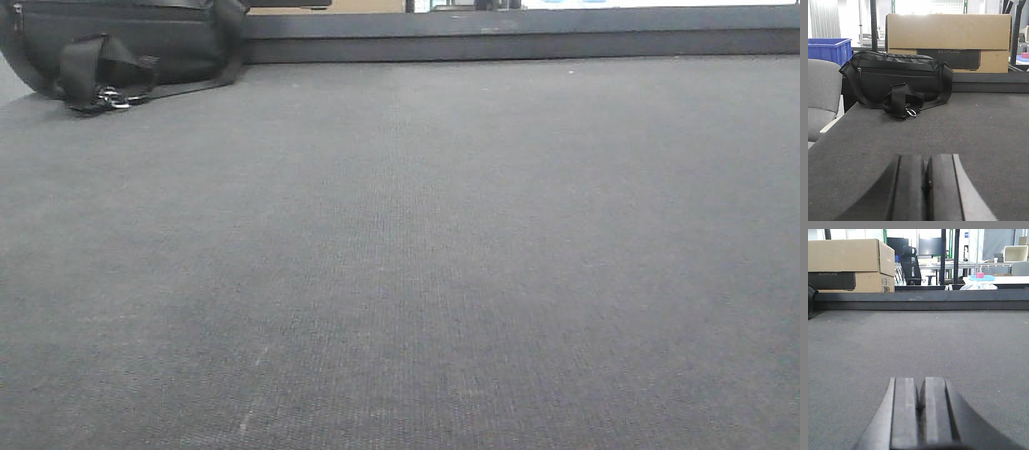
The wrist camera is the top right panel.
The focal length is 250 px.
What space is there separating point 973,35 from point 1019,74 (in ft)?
0.72

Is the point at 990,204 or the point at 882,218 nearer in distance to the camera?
the point at 882,218

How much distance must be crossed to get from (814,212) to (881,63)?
53.1 cm

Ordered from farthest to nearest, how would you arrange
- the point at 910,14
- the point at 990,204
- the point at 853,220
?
the point at 910,14 > the point at 990,204 > the point at 853,220

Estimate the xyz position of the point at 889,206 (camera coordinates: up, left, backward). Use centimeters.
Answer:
(-2.9, 0.9, -7.9)

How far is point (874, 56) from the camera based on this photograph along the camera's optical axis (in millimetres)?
800

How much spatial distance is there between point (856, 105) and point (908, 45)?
296 mm

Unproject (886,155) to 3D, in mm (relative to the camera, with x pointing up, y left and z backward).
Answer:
(-88, 61, -497)

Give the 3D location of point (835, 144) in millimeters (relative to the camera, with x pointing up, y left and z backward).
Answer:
(-71, 176, -547)

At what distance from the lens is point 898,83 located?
2.605 ft

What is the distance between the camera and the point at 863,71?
79.6cm

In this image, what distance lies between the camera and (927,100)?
0.84m

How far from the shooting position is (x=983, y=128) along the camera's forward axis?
62.3 cm

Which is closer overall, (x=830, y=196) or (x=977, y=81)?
(x=830, y=196)

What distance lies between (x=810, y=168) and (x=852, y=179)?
0.295 feet

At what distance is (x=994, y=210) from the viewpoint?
1.155 feet

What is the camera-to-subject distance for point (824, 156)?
497 millimetres

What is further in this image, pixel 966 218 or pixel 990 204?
pixel 990 204

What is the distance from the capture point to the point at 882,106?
0.78 meters

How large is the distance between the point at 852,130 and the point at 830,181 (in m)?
0.21

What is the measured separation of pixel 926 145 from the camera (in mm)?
538

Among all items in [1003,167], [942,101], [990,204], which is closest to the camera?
[990,204]

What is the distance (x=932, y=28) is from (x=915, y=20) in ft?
0.23
